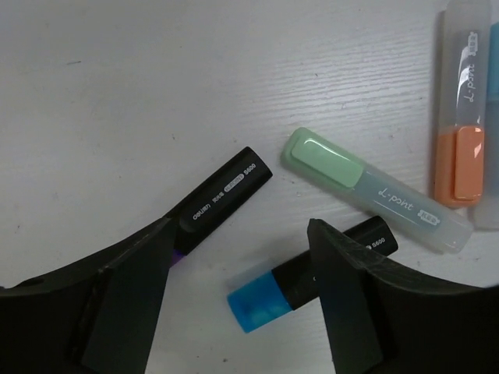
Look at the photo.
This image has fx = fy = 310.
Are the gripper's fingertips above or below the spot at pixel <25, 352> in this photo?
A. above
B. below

A

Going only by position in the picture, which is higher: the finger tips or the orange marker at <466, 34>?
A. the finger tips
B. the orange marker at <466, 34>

B

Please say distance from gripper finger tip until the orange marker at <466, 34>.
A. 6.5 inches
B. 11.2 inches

A

